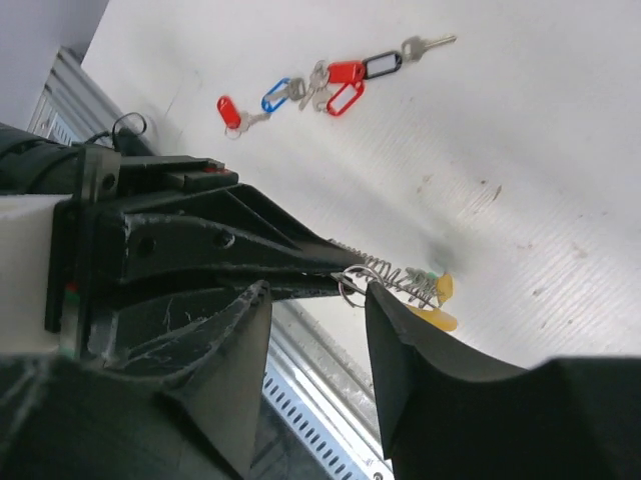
* **further back: the point at (x=494, y=310) or the loose keys at (x=321, y=84):** loose keys at (x=321, y=84)
* **camera depth of the point at (x=343, y=350) (centimeters):** 44.1
* **the point at (x=420, y=39) distance to camera (centimeters):** 38.7
* **the point at (x=327, y=416) depth (from camera) (centimeters):** 45.4
* **distance from camera to the point at (x=595, y=325) (centimeters):** 33.3
* **distance from camera to the point at (x=324, y=48) (centimeters):** 43.3
